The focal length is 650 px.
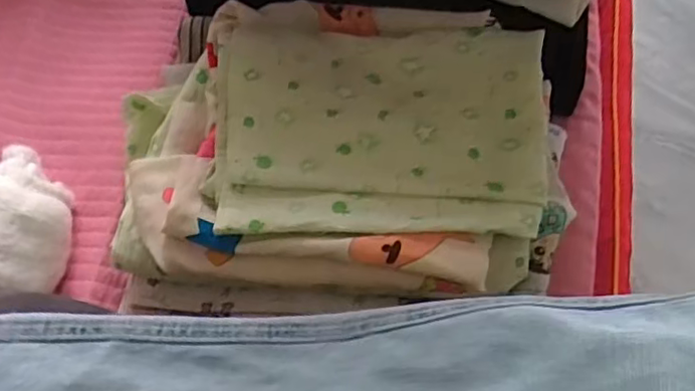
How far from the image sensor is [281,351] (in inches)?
14.38

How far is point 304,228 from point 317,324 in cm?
6.1

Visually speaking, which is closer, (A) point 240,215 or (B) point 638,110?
(A) point 240,215

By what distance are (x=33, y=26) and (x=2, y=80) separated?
0.194ft

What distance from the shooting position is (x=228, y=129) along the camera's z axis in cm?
42.2

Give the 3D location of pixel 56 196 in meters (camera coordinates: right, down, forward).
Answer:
(-0.217, 0.001, 0.487)

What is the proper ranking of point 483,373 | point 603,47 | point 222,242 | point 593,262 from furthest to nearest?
point 603,47
point 593,262
point 222,242
point 483,373

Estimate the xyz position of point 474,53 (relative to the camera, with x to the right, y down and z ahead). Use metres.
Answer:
(0.087, -0.097, 0.446)

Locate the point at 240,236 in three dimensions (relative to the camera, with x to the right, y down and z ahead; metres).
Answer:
(-0.068, 0.026, 0.412)

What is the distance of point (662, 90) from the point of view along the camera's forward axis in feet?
3.63

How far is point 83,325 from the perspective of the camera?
34.7cm

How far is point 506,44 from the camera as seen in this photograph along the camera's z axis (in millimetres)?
442

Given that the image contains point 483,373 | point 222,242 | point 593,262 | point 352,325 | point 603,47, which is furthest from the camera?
point 603,47

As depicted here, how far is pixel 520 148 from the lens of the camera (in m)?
0.42

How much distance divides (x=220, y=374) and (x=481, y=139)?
222 mm

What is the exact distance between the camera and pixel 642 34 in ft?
3.73

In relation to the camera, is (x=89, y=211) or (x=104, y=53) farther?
(x=104, y=53)

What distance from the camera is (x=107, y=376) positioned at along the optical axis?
338mm

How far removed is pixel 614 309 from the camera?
0.33 m

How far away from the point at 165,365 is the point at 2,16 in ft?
1.36

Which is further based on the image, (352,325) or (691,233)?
(691,233)

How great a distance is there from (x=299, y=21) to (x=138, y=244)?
0.643ft

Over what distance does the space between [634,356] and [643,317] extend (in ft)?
0.11
